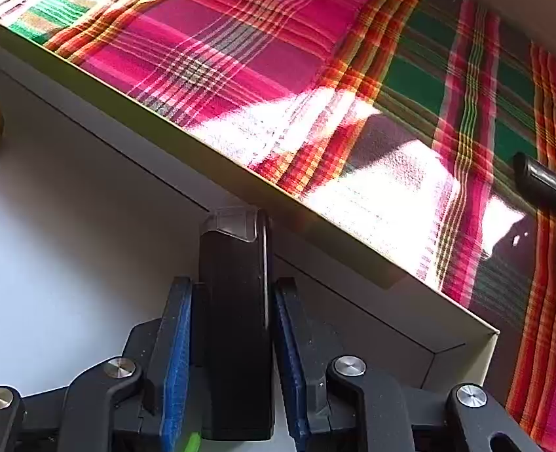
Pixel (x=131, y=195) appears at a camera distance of 13.9 cm.
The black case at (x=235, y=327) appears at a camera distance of 10.4 cm.
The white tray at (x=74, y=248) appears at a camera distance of 12.6 cm.
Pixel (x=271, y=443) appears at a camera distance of 11.5 cm.
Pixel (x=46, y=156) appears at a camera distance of 13.8 cm.
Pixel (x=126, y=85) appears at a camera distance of 16.3 cm.
